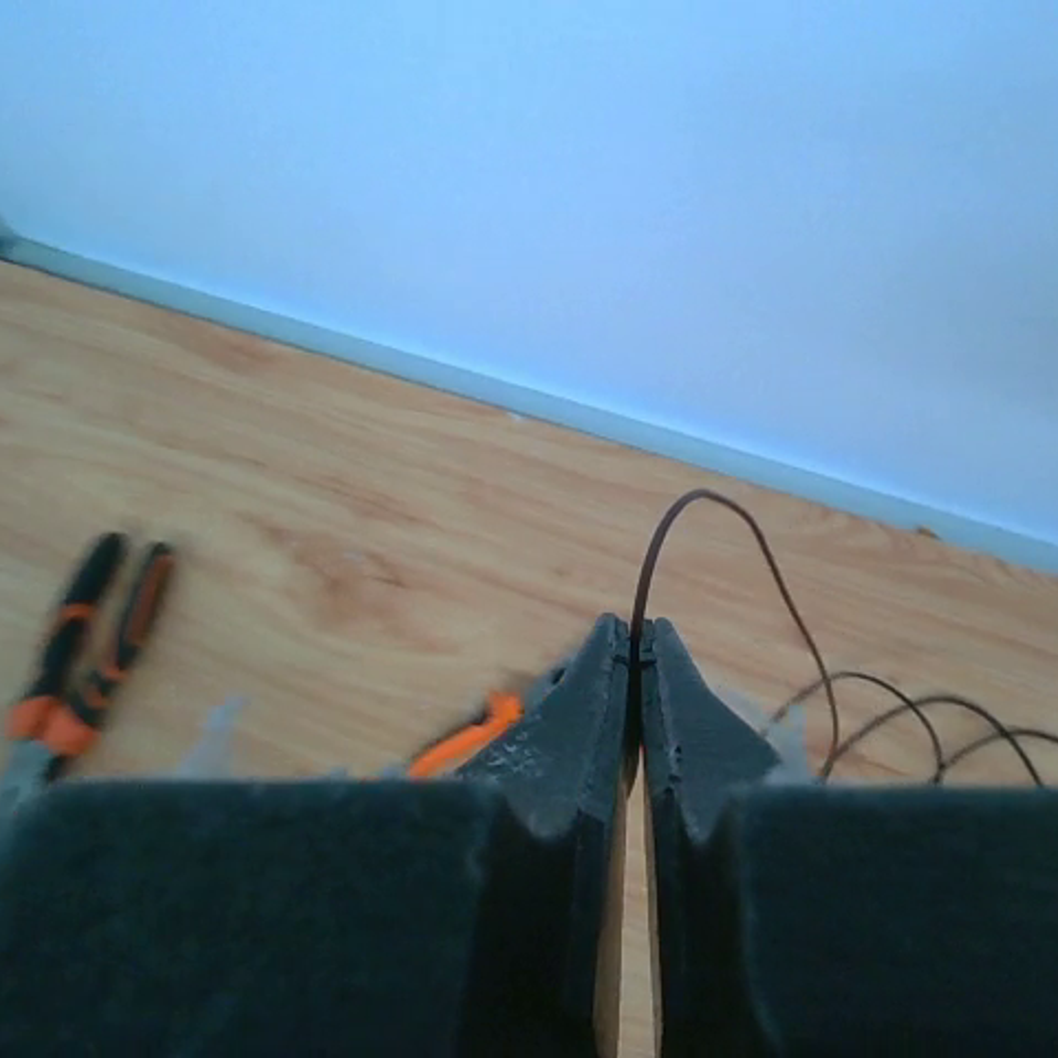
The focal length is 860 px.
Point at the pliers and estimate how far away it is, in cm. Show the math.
Pixel: (58, 717)
Edges: (36, 673), (108, 706)
Size in pixels = √((108 - 36)² + (706 - 673)²) = 79 px
Actual size ≈ 4.9 cm
Distance from the camera = focal length × actual size / size in pixels = 860 × 4.9 / 79 = 53.3 cm
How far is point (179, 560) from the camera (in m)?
0.551
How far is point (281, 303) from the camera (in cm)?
62.5
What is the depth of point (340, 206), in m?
0.495
